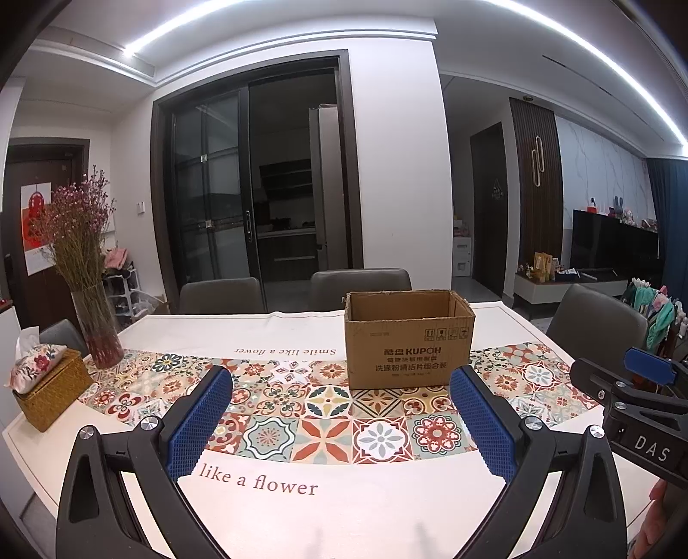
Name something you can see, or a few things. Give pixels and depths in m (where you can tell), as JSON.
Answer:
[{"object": "woven tissue box", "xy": [47, 387]}, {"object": "open brown cardboard box", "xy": [409, 340], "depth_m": 0.444}, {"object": "tablecloth", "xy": [301, 508], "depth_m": 0.254}, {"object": "table", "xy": [326, 330], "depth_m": 0.757}]

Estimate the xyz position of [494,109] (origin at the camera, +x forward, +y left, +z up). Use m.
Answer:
(2.159, -1.805, 2.146)

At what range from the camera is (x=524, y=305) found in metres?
2.304

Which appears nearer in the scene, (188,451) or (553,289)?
(188,451)

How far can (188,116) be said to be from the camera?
4.836 ft

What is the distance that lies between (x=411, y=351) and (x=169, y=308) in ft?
6.847

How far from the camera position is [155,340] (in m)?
0.723

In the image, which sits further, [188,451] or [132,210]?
[132,210]

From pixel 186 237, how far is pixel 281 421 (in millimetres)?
1890

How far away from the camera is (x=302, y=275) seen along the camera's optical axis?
3.722 meters

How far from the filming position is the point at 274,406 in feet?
1.496

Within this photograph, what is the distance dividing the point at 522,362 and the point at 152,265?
2345mm

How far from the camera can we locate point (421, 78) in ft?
4.129

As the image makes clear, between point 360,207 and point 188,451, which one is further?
point 360,207

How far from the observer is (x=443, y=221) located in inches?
61.87

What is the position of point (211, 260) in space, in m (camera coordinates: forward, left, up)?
(1.849, 0.995, 0.247)

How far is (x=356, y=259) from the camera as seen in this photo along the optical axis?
5.524 ft

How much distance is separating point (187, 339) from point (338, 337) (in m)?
0.482
